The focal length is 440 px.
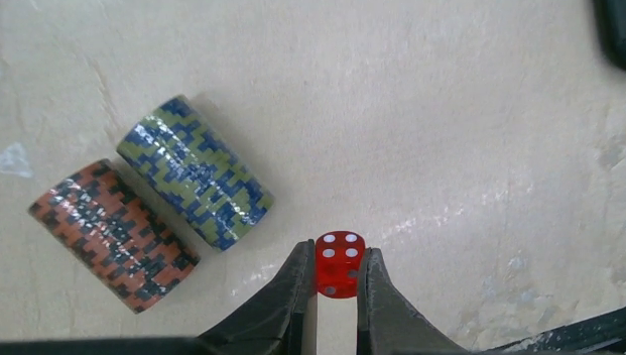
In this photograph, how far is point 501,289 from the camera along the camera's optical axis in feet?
0.85

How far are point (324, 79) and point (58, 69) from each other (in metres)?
0.13

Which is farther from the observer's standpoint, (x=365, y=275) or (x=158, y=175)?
(x=158, y=175)

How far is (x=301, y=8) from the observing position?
22.5 cm

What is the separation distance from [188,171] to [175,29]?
7.7cm

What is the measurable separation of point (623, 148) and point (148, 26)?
0.910 feet

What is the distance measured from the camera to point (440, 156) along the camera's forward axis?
242 mm

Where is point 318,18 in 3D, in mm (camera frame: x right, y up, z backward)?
(3, 82, -226)

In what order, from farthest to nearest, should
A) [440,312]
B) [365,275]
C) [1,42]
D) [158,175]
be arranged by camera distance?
[440,312]
[1,42]
[158,175]
[365,275]

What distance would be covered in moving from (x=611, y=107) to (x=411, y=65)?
5.00 inches

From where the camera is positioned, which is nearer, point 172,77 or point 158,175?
point 158,175

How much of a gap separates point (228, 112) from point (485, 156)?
5.72 inches

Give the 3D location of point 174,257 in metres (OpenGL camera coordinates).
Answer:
(-0.064, -0.038, -0.213)

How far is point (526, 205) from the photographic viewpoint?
0.818ft

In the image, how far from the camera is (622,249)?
258 mm

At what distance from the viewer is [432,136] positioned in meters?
0.24

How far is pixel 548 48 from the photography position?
0.768 feet

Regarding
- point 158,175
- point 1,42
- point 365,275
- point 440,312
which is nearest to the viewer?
point 365,275

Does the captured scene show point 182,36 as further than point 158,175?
Yes

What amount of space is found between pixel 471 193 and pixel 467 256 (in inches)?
1.55

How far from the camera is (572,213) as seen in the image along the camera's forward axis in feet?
0.83

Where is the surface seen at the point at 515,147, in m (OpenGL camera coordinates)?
(0.119, 0.017, -0.243)

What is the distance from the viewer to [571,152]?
0.24 meters
